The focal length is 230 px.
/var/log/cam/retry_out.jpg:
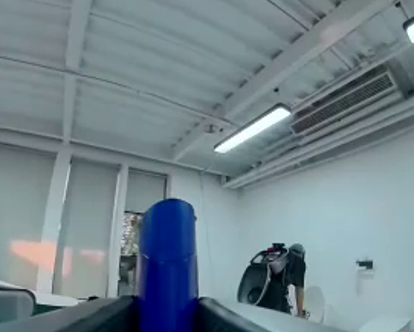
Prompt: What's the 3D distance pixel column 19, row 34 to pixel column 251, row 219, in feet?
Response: 13.5 ft

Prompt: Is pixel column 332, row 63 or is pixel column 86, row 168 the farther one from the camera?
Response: Pixel column 86, row 168

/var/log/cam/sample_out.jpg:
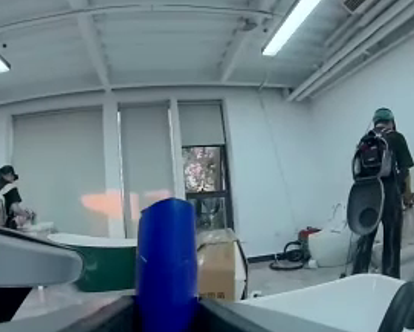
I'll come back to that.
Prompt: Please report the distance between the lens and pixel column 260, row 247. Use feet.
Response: 10.6 ft

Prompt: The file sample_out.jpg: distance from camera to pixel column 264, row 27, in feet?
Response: 8.1 ft

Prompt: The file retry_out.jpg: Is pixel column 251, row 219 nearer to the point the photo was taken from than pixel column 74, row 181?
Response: No

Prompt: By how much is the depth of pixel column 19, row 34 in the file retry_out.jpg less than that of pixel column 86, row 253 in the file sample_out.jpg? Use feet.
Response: 2.2 ft

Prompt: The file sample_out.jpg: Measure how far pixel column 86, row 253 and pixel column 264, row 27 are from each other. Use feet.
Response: 10.5 ft

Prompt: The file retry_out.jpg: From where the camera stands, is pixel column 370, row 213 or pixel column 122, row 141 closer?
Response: Pixel column 370, row 213

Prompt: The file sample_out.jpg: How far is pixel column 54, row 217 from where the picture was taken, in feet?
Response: 9.0 ft

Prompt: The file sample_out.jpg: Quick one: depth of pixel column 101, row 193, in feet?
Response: 9.7 ft

